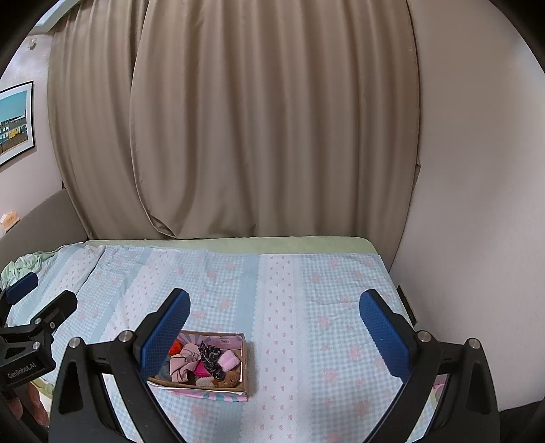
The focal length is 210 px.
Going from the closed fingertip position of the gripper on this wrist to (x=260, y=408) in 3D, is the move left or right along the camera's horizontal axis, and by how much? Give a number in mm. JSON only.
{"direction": "left", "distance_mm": 32}

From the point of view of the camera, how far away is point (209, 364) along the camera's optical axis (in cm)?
44.1

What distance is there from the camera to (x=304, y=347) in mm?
548

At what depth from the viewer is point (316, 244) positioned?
0.97 meters

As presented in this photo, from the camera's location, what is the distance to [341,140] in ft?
2.60

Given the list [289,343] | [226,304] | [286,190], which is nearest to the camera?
[289,343]

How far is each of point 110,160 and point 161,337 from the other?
1.20 meters

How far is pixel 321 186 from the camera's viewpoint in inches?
36.85

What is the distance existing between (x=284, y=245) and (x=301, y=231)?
5.30 inches

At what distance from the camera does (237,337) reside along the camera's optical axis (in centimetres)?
50.6

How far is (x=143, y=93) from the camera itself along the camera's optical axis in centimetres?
64.9

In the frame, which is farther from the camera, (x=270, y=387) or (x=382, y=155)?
(x=382, y=155)

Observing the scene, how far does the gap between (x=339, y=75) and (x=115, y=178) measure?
1.20m

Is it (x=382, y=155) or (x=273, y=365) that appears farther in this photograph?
(x=382, y=155)

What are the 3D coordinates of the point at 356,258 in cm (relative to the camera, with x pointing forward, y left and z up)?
(85.5, -36.6, -12.1)

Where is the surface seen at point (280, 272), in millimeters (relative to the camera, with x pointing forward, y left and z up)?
(815, -34, -168)

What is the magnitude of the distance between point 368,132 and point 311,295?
714 millimetres

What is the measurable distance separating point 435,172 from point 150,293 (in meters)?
1.24

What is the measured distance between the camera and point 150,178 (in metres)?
0.85

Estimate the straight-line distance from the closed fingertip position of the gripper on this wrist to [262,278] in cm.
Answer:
68.2

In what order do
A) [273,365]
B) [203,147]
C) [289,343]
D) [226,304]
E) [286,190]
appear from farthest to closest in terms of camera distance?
1. [286,190]
2. [203,147]
3. [226,304]
4. [289,343]
5. [273,365]

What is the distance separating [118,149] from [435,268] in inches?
61.47

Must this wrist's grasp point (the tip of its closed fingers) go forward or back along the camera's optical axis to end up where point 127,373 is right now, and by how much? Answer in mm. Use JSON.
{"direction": "back", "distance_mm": 84}

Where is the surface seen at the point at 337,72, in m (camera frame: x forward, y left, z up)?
(0.617, -0.257, 0.620)

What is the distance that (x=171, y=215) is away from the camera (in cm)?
94.9

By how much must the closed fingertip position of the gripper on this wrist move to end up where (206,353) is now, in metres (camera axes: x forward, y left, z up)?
(0.335, 0.174, -0.290)

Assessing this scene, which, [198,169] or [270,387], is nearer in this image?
[270,387]
